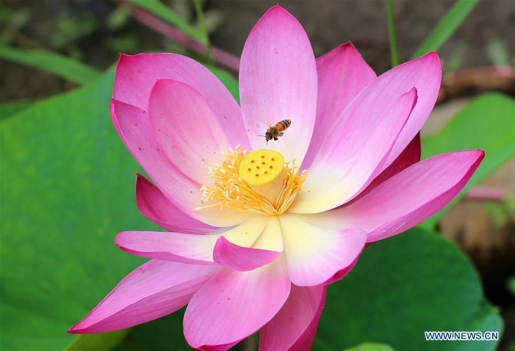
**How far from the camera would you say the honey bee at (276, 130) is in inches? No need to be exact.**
14 in

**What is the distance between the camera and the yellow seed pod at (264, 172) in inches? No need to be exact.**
14 in

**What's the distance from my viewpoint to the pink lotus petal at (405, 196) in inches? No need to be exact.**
13 in

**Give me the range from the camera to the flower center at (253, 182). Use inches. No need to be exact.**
14 in

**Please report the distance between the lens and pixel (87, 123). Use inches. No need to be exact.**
17 in

